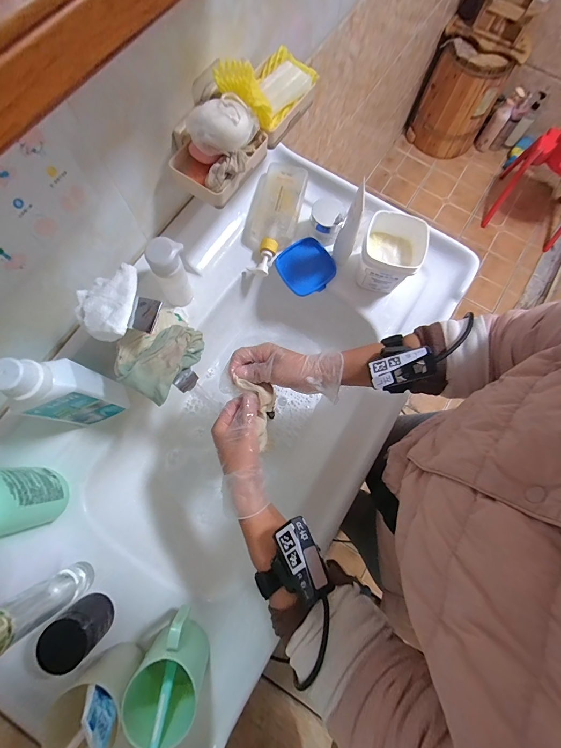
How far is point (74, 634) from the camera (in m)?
0.375
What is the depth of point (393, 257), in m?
0.491
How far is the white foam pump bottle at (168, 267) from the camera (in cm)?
49.0
